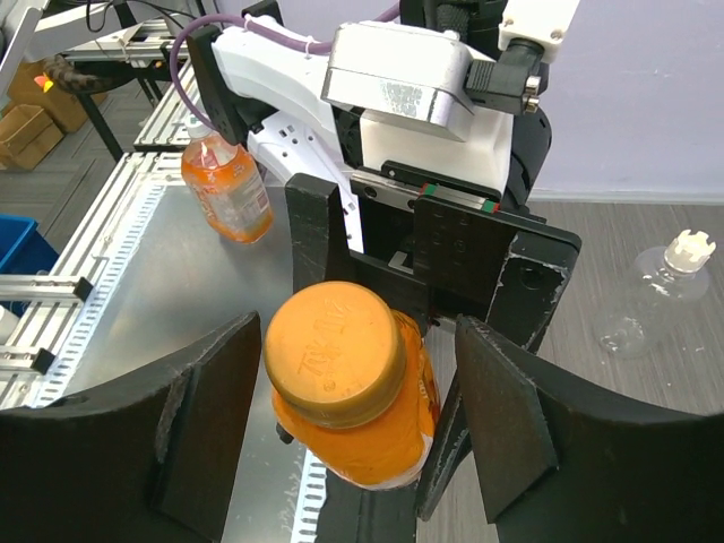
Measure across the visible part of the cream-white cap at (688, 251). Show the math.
Physical span ≈ 4.2 cm
Endpoints: (674, 270), (703, 232)
Span in the image = √((703 - 674)² + (270 - 232)²) = 48 px
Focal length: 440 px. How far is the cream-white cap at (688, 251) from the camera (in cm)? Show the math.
Depth = focal length · physical span / span in the image = 440 · 4.2 / 48 = 38.5 cm
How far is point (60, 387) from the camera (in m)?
0.58
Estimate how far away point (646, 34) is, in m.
0.55
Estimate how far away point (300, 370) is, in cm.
11.6
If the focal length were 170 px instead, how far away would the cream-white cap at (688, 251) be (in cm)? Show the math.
Depth = focal length · physical span / span in the image = 170 · 4.2 / 48 = 14.9 cm
